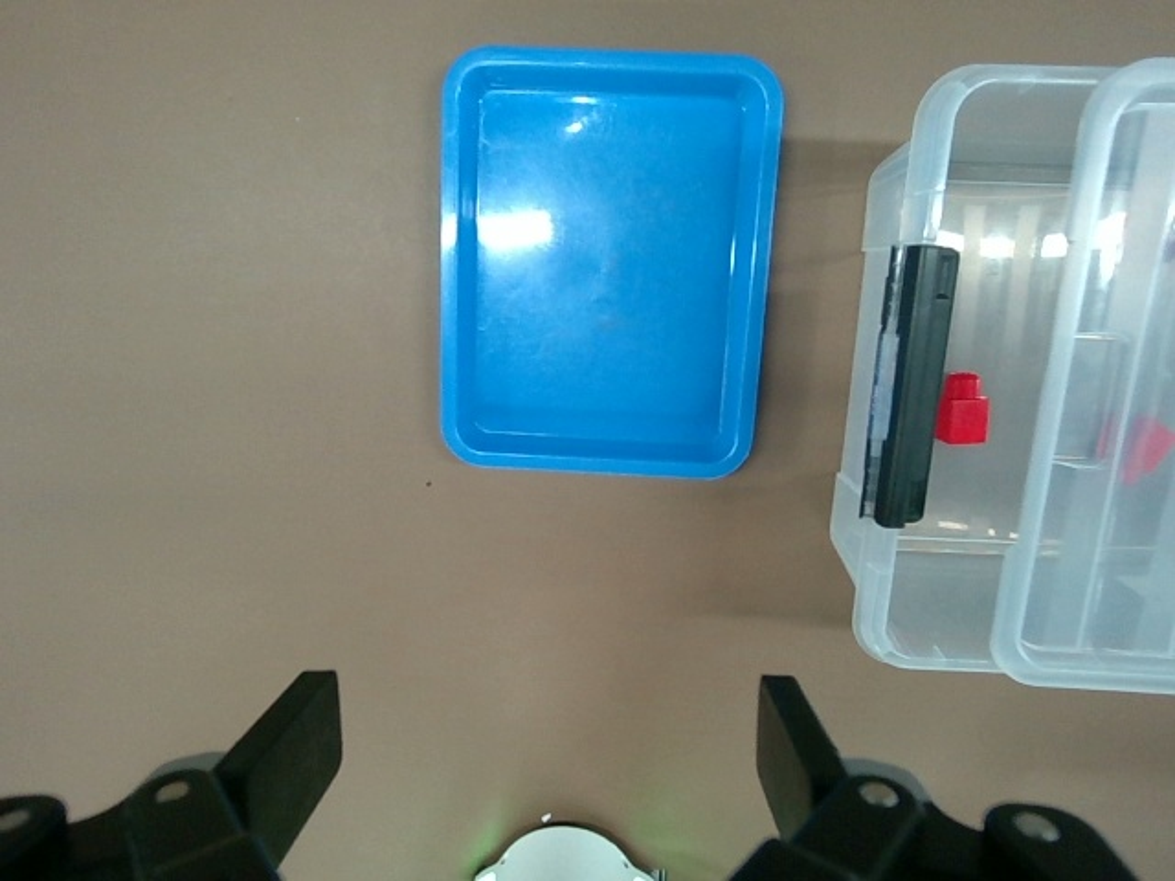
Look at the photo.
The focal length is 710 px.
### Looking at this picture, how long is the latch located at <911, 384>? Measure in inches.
7.0 in end to end.

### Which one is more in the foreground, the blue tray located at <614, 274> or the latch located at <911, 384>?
the latch

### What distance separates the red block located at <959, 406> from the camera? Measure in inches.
About 22.6 in from the camera.

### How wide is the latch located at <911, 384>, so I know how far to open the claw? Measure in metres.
Roughly 0.040 m.

